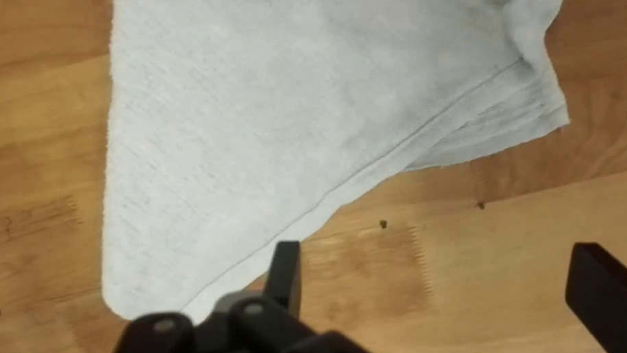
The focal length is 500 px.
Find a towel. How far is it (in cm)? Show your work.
Location: (299, 98)
Edge pixels: (108, 131), (550, 131)
Apparent size = 550 - 108 = 442 px
Real size ~ 27.1 cm
Distance = focal length * real size / apparent size = 500 * 27.1 / 442 = 30.7 cm
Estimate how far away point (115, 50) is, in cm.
29.5
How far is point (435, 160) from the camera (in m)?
0.32
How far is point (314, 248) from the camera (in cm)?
34.9
